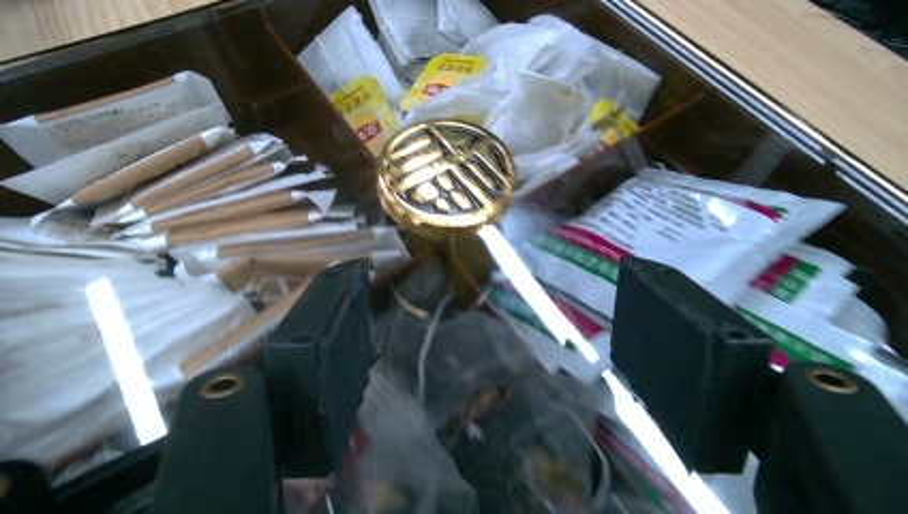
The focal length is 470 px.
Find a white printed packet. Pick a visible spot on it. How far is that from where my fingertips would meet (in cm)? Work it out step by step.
Where the fingertips would meet: at (490, 284), depth ≈ 11.2 cm
White printed packet: at (709, 228), depth ≈ 15.0 cm
Ahead = object depth - fingertip depth = 15.0 - 11.2 = 3.8 cm
Right of the fingertips ≈ 7.4 cm
Down from the fingertips ≈ -1.6 cm
Distance = sqrt(ahead^2 + right^2 + down^2) = sqrt(3.8^2 + 7.4^2 + (-1.6)^2) = 8.5 cm
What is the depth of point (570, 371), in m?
0.122
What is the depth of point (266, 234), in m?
0.136
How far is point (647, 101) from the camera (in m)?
0.195
